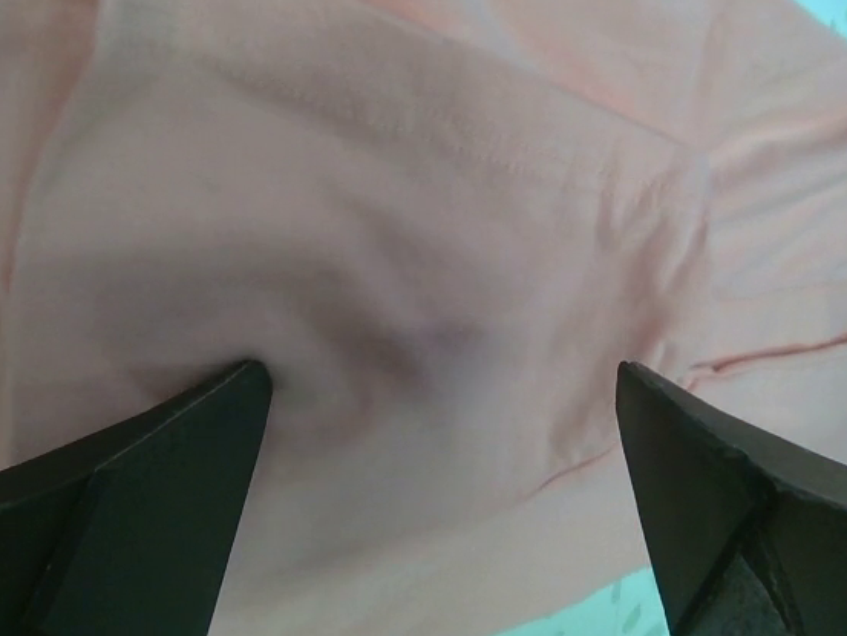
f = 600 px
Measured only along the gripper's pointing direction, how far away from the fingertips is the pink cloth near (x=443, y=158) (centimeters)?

5.5 cm.

